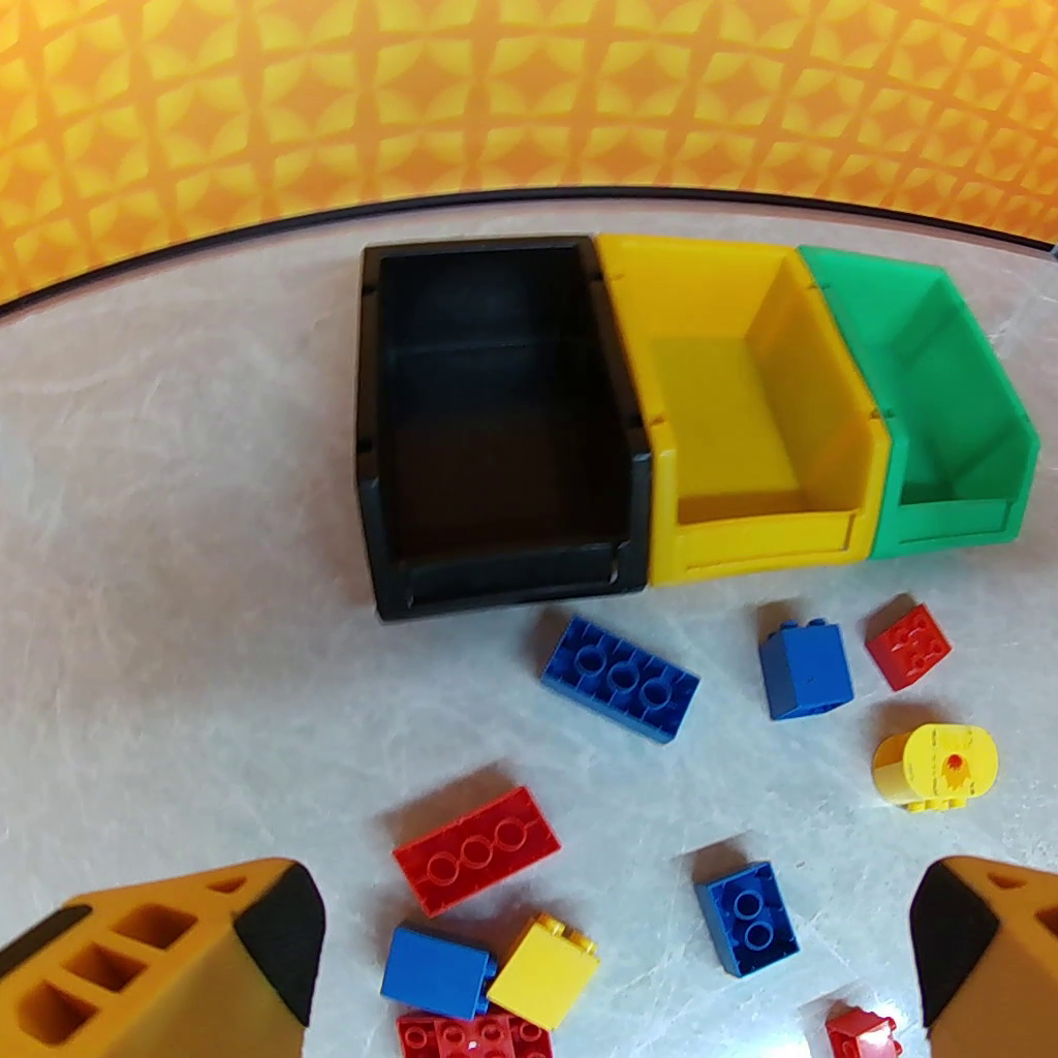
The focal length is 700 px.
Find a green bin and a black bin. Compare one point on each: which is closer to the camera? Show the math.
Green bin: pixel (936, 518), depth: about 34.7 cm
Black bin: pixel (499, 580), depth: about 29.8 cm
Comparison: 29.8 < 34.7
Closer to the camera: black bin
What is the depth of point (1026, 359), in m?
0.491
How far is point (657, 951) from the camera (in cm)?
27.4
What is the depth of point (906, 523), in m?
0.342
